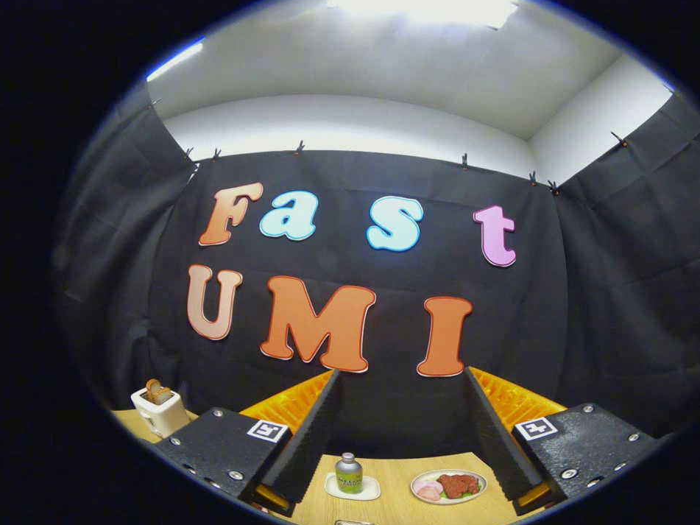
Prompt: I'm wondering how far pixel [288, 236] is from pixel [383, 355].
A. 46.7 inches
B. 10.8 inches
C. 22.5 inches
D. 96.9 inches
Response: C. 22.5 inches

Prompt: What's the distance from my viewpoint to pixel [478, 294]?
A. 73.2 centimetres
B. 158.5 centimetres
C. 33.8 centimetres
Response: A. 73.2 centimetres

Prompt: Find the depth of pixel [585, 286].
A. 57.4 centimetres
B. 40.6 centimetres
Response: A. 57.4 centimetres

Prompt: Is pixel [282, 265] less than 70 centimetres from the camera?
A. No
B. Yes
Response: A. No

